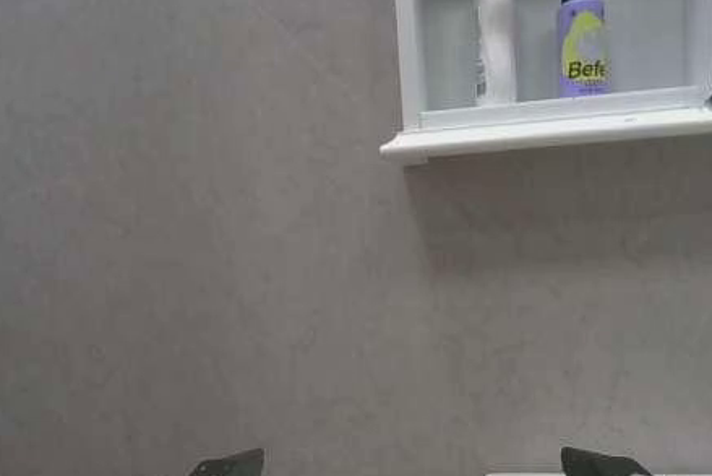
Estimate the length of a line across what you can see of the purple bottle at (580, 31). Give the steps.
Physical span: about 4.2 cm
Edges: (558, 33), (603, 31)
Apparent span = sqrt((603 - 558)^2 + (33 - 31)^2) = 45 px
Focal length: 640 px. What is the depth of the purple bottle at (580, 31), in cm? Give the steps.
Depth = focal length * physical span / apparent span = 640 * 4.2 / 45 = 59.7 cm
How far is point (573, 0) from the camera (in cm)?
60.9
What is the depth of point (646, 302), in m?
0.708
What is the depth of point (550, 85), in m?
0.688
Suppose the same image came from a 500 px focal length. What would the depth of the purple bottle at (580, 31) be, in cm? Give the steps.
Depth = focal length * physical span / apparent span = 500 * 4.2 / 45 = 46.7 cm
